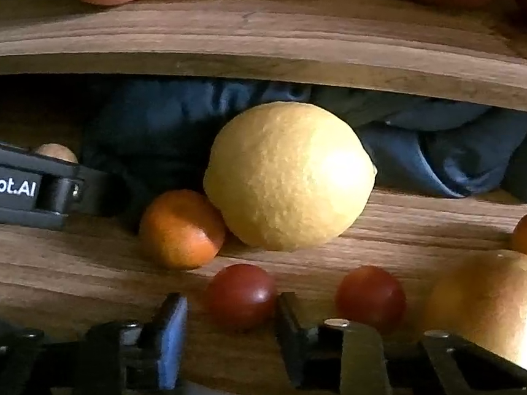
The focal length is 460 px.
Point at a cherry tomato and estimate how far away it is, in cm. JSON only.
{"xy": [242, 293], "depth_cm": 15.8}
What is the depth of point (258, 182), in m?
0.156
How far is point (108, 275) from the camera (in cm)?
18.6
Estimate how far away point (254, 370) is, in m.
0.158
